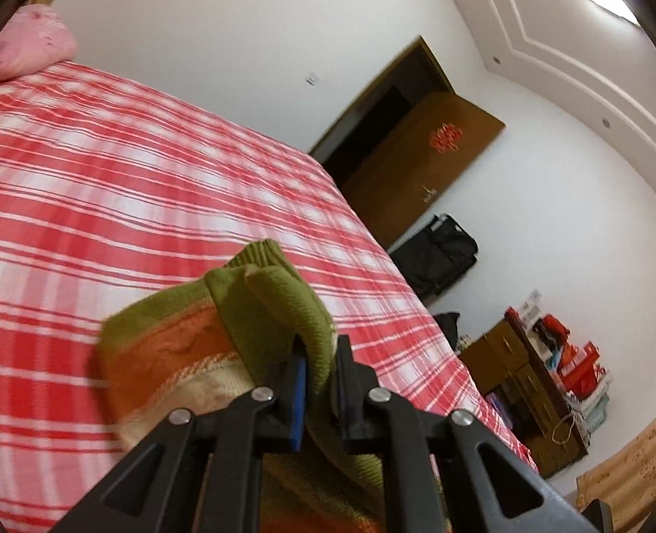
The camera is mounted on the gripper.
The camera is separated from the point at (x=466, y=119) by 1862 mm.
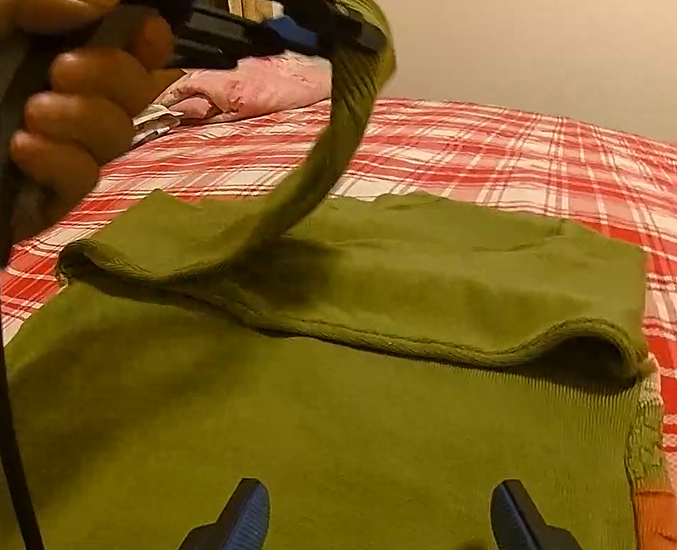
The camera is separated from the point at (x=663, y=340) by 204 mm.
